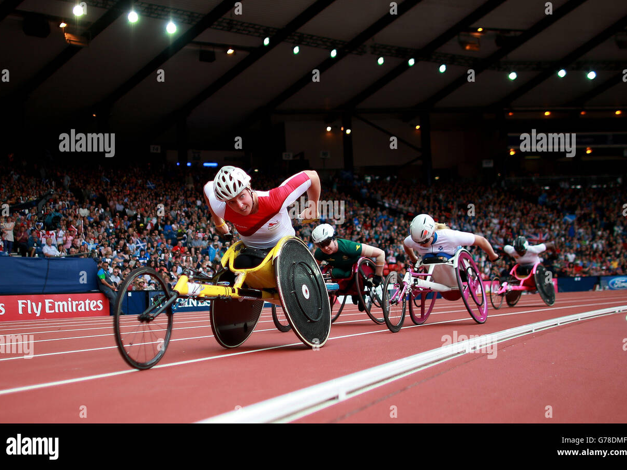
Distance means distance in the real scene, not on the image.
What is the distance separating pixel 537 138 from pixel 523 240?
22.7 m

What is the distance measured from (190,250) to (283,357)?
1295cm

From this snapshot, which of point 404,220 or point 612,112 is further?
point 612,112

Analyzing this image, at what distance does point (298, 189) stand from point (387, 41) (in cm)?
2066

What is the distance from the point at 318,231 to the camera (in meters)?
7.95

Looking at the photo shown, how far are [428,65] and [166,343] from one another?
24.5 m

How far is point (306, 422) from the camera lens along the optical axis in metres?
2.52

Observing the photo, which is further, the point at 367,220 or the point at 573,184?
the point at 573,184

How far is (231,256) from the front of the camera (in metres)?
4.95

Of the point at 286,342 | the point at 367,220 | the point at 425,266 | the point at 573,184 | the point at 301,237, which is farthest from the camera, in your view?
the point at 573,184

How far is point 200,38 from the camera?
2099cm

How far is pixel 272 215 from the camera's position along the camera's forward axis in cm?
485

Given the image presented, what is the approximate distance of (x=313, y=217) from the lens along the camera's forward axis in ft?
16.0

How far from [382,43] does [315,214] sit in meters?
20.7

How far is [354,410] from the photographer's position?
2743 millimetres

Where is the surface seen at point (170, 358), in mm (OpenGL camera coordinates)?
(-1221, -1056, -4663)

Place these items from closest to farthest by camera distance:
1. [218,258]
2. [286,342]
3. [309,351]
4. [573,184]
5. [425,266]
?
[309,351] < [286,342] < [425,266] < [218,258] < [573,184]

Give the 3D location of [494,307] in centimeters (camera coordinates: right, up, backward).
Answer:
(375, -150, -1129)

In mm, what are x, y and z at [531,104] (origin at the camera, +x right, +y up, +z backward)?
(12604, 7581, -31506)

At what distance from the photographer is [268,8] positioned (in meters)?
19.6

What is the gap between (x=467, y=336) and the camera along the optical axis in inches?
240

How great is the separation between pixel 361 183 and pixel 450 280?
2279 centimetres

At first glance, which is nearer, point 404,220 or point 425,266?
point 425,266
